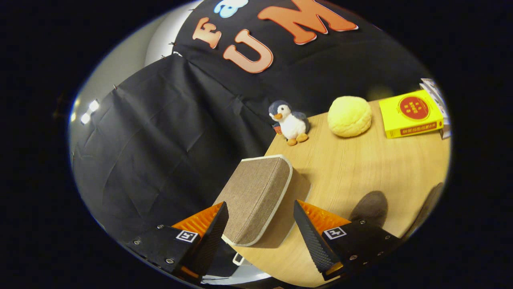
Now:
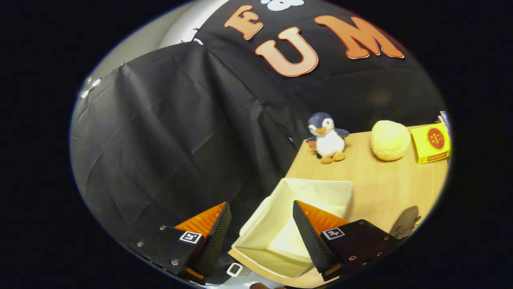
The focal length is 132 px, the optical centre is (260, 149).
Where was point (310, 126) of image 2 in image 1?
[269, 114]
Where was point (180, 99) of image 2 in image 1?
[171, 108]
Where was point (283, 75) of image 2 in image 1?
[251, 73]
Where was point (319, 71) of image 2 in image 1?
[278, 63]
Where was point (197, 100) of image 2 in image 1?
[185, 106]
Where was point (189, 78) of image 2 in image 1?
[175, 89]
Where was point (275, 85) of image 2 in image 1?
[250, 81]
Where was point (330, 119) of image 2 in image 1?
[285, 105]
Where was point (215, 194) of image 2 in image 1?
[211, 181]
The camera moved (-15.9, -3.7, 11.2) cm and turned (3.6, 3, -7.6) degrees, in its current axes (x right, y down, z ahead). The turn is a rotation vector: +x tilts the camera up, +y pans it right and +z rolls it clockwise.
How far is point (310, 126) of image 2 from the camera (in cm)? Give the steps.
Match in image 1: (269, 114)
Lens distortion: too large to triangulate
Estimated depth: about 49.0 cm
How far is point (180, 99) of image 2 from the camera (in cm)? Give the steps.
Match in image 1: (171, 108)
Lens distortion: too large to triangulate
Estimated depth: about 66.9 cm
